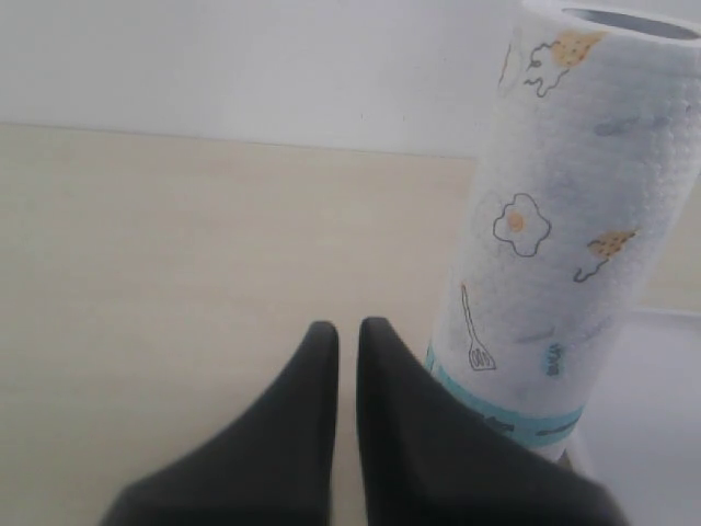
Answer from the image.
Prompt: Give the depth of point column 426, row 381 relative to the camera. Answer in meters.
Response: 0.089 meters

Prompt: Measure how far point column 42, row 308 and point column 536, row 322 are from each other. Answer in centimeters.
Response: 33.2 centimeters

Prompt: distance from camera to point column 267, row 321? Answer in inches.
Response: 15.4 inches

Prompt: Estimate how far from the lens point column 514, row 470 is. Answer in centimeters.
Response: 6.1 centimeters

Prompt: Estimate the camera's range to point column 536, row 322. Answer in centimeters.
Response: 21.9 centimeters

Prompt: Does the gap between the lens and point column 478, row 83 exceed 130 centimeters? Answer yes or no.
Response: No

